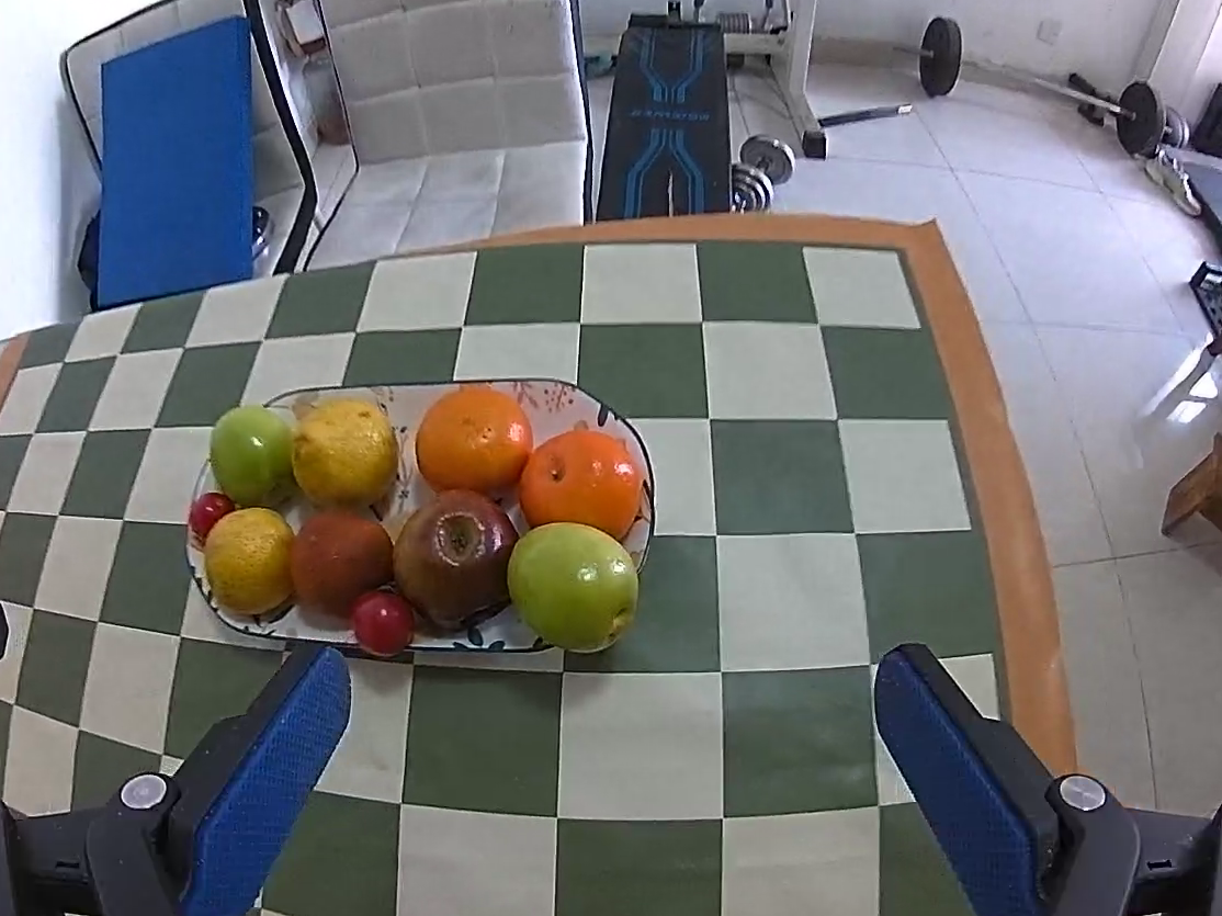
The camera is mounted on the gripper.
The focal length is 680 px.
What's the grasp width for the large green apple at (574, 577)? -> 57mm
What's the distance from my viewpoint to the oval patterned ceramic plate? -> 389mm
Camera distance of the cherry tomato at (380, 617)? -> 299mm
